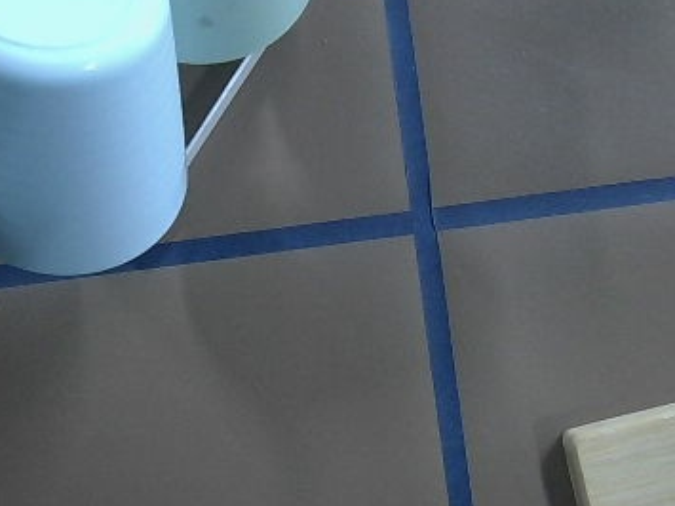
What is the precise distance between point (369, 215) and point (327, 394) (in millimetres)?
76

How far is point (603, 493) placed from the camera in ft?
1.14

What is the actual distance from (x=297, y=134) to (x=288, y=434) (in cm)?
12.4

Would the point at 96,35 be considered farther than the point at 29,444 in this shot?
No

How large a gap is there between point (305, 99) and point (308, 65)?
0.047ft

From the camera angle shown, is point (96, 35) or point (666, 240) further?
point (666, 240)

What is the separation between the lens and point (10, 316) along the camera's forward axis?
1.187ft

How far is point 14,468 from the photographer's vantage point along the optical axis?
35.7cm

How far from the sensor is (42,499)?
356 mm

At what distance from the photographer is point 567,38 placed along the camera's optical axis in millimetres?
373

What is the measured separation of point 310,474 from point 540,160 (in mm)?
161

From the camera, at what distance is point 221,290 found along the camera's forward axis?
14.33 inches

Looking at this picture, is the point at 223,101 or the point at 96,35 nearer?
the point at 96,35

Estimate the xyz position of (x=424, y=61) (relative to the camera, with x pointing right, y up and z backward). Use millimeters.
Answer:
(36, 79, -372)

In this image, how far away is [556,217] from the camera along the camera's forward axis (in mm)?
368

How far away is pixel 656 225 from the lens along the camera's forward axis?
14.50 inches

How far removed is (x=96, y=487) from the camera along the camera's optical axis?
0.36 m

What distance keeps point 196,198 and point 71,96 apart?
15.6cm

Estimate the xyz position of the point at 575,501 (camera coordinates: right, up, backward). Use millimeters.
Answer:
(98, -102, -359)

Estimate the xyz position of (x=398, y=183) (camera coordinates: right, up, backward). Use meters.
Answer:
(0.025, 0.029, -0.368)
